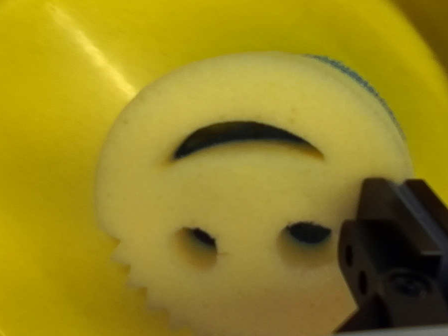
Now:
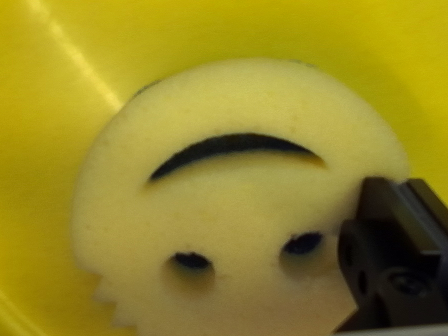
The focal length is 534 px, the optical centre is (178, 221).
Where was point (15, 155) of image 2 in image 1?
[10, 216]
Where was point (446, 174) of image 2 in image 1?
hidden
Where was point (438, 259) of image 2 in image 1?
on the gripper
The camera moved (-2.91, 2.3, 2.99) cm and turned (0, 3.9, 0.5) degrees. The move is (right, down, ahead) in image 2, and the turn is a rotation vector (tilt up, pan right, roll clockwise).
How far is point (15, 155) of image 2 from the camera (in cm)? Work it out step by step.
Same point in image 1: (10, 216)
Lens distortion: small
Without the rotation = (10, 216) rotated by (0, -3.9, -0.5) degrees = (-31, 218)
Shift in y = 218 - 155 = 63 px
Pixels from centre = 218 - 221 = -3 px
Depth = (focal length * move down - pixels from centre * move ahead) / shift = (534 * 2.3 - (-3) * 2.99) / 63 = (1228.2 - (-8.97)) / 63 = 1237.17 / 63 = 19.6 cm
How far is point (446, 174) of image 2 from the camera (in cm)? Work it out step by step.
Same point in image 1: hidden, so can't triangulate
Depth by eye: about 18.2 cm
